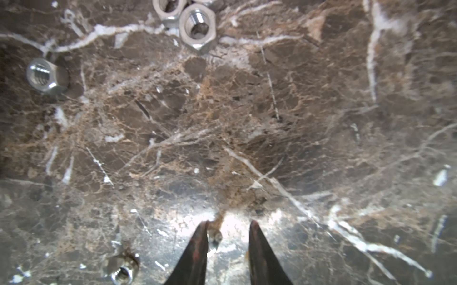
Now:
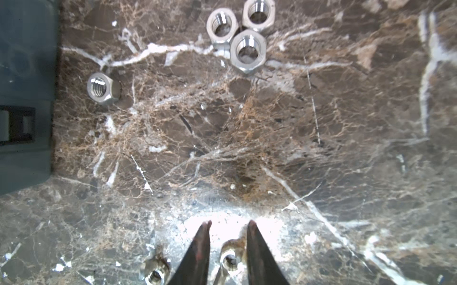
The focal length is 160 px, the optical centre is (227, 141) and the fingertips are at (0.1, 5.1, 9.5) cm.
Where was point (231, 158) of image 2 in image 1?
[193, 141]
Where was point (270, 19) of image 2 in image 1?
out of view
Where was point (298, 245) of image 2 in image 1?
[265, 223]
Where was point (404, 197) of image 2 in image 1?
[360, 165]
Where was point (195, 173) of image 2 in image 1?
[156, 160]
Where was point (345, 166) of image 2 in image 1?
[304, 139]
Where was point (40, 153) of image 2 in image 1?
out of view
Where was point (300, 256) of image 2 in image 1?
[269, 233]
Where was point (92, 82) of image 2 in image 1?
[33, 69]
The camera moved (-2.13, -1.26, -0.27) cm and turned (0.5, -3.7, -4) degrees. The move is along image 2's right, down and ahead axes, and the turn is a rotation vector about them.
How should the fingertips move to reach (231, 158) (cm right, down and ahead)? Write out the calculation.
In image 1: (193, 141)
Lens distortion: small
Corrected for the turn = (193, 141) rotated by (-0.5, 3.7, 4) degrees = (204, 140)
Shift in x = 204 - 231 = -27 px
Pixels from centre = 204 - 227 = -23 px
Depth = (focal length × move right - pixels from centre × move ahead) / shift = (160 × (-2.13) - (-23) × (-0.27)) / (-27) = (-340.8 - 6.21) / (-27) = -347.01 / (-27) = 12.9 cm
Right of the camera = (x - centre x) × depth / focal length = (231 - 227) × 12.9 / 160 = 0.3 cm
Down from the camera = (y - centre y) × depth / focal length = (158 - 141) × 12.9 / 160 = 1.4 cm
Offset = (right, down, depth) - fingertips = (0.3, 1.4, 12.9) - (0.1, 5.1, 9.5) = (0.2, -3.7, 3.4) cm
Would the fingertips close on that exact spot? no
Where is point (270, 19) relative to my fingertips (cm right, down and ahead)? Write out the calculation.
In image 1: out of view, so can't triangulate
Estimated depth ≈ 10.3 cm
Right of the camera ≈ 2.7 cm
Down from the camera ≈ -7.4 cm
Offset = (right, down, depth) - fingertips = (2.7, -7.4, 10.3) - (0.1, 5.1, 9.5) = (2.6, -12.5, 0.8) cm
Would the fingertips close on that exact spot? no
